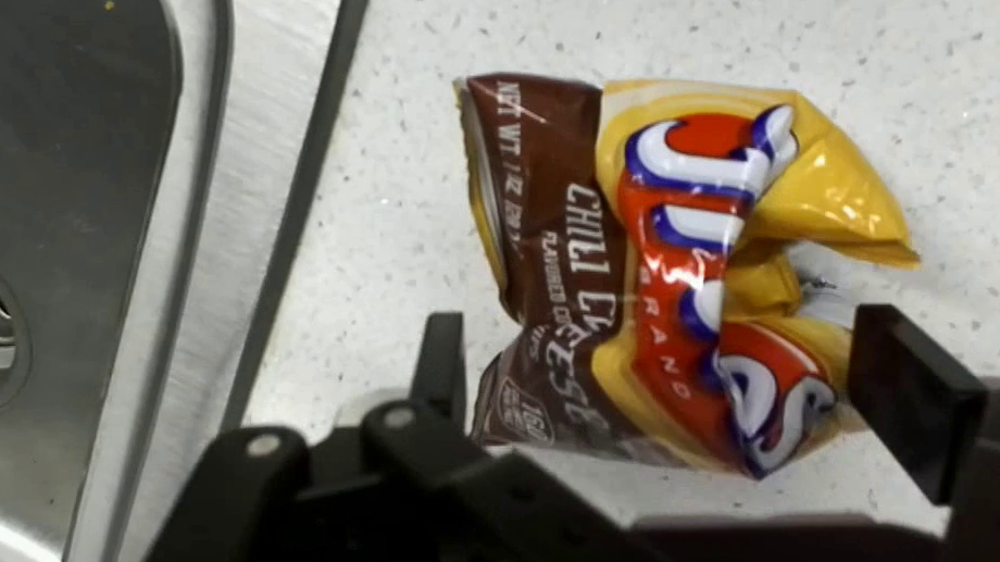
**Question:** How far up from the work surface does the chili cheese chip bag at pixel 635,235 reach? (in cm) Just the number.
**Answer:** 7

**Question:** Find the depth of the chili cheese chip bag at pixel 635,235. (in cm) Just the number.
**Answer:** 16

